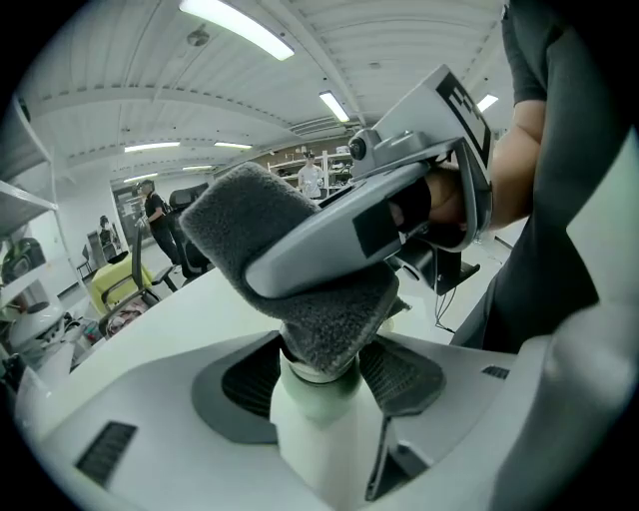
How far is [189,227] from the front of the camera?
73 millimetres

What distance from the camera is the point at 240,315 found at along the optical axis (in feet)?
0.904

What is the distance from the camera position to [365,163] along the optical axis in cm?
11.7

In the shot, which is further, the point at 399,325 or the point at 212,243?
the point at 399,325

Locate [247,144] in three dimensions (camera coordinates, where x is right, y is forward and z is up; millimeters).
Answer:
(-2442, 4194, 3894)

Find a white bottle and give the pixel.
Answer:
(318, 434)

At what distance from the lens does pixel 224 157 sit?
14.681 ft

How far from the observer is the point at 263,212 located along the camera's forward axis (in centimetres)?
8.5

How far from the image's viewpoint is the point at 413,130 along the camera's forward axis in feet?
0.250

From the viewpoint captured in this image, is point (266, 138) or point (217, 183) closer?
point (217, 183)

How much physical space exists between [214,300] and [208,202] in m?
0.337

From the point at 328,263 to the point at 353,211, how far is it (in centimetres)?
2.9

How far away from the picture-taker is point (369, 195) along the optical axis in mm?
68

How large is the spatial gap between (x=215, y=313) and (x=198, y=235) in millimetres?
286

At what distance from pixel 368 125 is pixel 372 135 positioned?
15.857 ft

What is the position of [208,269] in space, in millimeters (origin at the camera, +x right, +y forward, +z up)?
(-968, 1157, -113)

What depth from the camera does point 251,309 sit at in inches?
11.40

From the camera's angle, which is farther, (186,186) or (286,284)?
(186,186)
